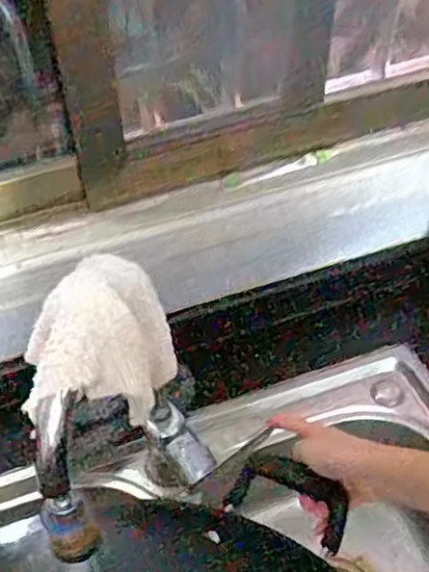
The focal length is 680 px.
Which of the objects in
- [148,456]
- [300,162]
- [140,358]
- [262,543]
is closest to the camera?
[140,358]

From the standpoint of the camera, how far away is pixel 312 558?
21.23 inches

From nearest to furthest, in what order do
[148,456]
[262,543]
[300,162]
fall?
[262,543] → [148,456] → [300,162]

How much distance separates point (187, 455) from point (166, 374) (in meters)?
0.202

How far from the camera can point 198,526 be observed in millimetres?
600

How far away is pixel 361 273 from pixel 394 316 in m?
0.078

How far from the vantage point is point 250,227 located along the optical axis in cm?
83.5

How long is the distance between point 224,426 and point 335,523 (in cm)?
28.5

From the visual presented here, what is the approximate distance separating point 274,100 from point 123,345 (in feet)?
1.571

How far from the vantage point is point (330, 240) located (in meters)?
0.886

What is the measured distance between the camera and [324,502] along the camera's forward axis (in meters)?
0.555

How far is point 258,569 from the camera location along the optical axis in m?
0.555

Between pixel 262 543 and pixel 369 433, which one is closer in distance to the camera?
pixel 262 543

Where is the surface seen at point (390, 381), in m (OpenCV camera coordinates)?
(0.218, 0.121, 0.845)

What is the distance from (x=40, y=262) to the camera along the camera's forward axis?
2.376 feet

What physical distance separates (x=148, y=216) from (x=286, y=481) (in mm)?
378

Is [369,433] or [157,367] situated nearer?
[157,367]

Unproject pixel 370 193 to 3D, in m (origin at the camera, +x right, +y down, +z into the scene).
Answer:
(0.185, -0.105, 0.859)

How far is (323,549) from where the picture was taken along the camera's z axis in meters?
0.546

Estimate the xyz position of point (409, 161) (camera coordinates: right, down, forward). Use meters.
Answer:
(0.224, -0.138, 0.841)

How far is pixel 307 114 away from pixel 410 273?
0.249 m

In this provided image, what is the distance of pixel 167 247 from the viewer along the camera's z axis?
844 mm
